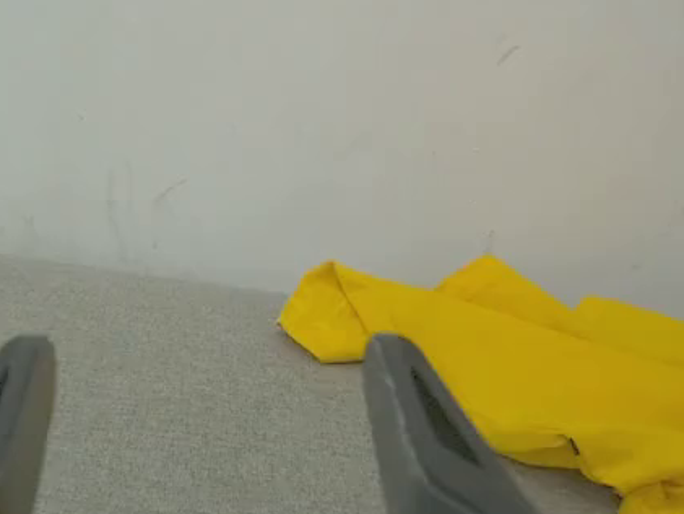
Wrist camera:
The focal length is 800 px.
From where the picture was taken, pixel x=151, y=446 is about 28.7cm away.
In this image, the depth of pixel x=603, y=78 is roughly 52.1cm.
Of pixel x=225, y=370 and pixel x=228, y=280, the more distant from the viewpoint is pixel x=228, y=280.
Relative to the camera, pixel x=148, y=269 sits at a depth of 56.3cm.
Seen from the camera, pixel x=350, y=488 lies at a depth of 28.9cm.
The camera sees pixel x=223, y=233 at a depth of 55.4cm.
